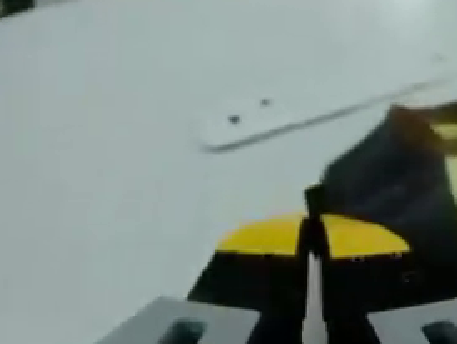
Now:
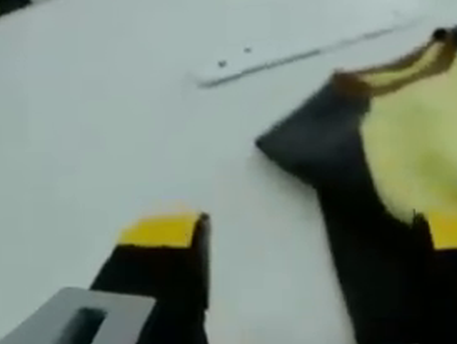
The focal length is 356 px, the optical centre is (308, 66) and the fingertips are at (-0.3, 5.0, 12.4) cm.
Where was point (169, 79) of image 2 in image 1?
[178, 128]
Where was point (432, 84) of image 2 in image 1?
out of view
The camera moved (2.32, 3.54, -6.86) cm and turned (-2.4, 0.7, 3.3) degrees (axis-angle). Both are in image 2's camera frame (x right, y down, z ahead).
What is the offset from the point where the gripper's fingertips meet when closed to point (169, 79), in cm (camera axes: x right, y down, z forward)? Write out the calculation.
Same point in image 1: (178, 128)
Lens distortion: too large to triangulate
Depth ≈ 33.3 cm
Right of the camera ≈ -13.8 cm
Down from the camera ≈ 1.2 cm
From the fingertips = (right, down, depth) − fingertips = (-13.8, 1.2, 33.3) − (-0.3, 5.0, 12.4) = (-13.5, -3.8, 20.9) cm
If I closed now, would that point be between the fingertips? no
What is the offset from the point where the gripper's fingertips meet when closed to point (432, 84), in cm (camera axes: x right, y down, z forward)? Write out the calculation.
Same point in image 1: out of view, so can't triangulate
Depth ≈ 27.4 cm
Right of the camera ≈ 10.0 cm
Down from the camera ≈ 1.4 cm
From the fingertips = (right, down, depth) − fingertips = (10.0, 1.4, 27.4) − (-0.3, 5.0, 12.4) = (10.3, -3.6, 15.0) cm
If I closed now, would that point be between the fingertips? no
